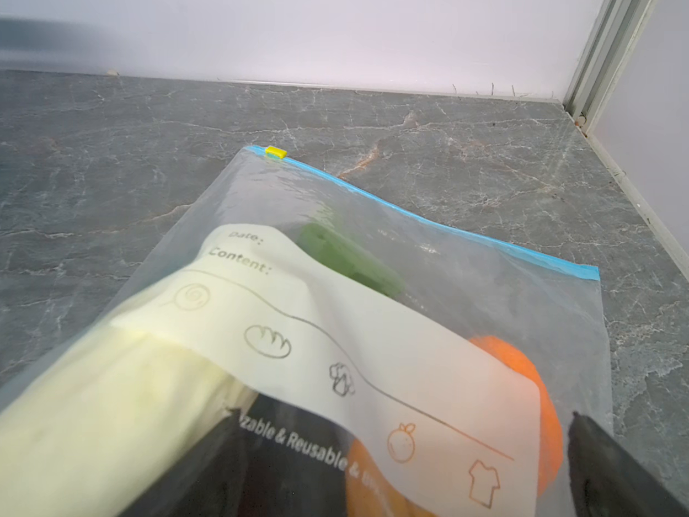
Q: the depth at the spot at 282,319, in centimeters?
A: roughly 12.4 centimeters
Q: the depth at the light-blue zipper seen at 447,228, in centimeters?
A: roughly 26.3 centimeters
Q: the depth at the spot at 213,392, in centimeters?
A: roughly 10.9 centimeters
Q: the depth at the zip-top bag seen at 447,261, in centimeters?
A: roughly 24.5 centimeters
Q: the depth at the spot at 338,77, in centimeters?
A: roughly 42.2 centimeters
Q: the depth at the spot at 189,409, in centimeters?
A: roughly 10.7 centimeters
